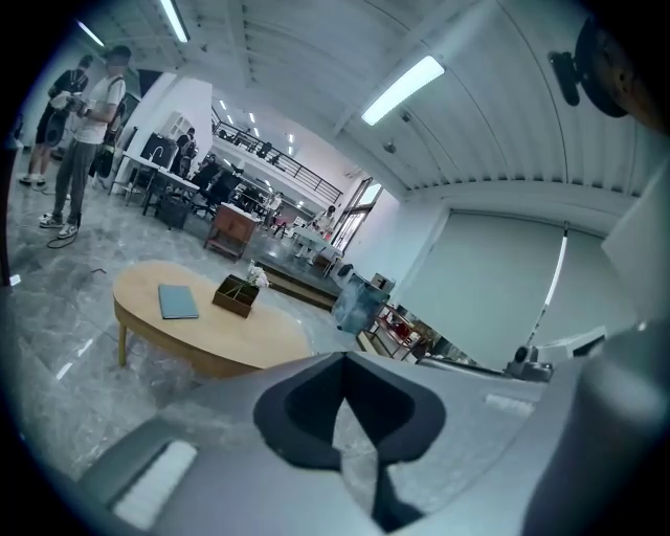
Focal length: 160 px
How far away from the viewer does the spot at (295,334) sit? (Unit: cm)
Roughly 83 cm

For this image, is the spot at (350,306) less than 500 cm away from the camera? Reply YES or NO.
YES

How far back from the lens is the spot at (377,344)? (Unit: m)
Roughly 1.99 m

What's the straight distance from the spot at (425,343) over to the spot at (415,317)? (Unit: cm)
Roughly 54 cm

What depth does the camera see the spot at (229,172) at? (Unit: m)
Roughly 2.58 m

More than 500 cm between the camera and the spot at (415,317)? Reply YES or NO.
NO

